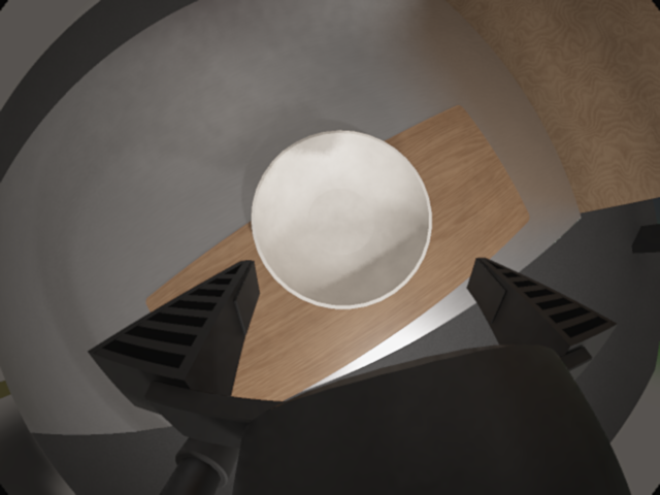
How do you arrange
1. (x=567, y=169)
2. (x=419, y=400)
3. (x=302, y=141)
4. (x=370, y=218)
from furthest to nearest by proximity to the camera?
(x=567, y=169) → (x=370, y=218) → (x=302, y=141) → (x=419, y=400)

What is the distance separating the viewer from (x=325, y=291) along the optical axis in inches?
9.87

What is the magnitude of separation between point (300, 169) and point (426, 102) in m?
0.212

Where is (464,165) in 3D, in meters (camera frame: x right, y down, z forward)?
(0.182, -0.111, 0.296)

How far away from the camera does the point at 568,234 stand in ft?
3.867

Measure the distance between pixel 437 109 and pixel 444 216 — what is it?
15.8 centimetres

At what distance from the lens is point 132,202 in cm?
27.6

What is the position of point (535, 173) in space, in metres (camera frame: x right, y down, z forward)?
(0.337, -0.121, 0.305)

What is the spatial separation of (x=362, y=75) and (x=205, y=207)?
27.8 cm

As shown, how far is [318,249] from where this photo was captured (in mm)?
278

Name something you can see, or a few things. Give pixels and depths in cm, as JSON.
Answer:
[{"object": "bowl", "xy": [341, 220], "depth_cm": 28.1}]

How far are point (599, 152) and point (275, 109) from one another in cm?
57.9

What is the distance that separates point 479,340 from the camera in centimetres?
111.5

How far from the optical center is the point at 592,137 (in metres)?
0.255

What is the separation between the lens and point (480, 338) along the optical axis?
3.662 ft

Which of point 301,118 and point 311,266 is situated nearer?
point 311,266

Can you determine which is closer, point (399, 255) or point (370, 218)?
point (399, 255)

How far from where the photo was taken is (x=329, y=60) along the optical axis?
0.298m
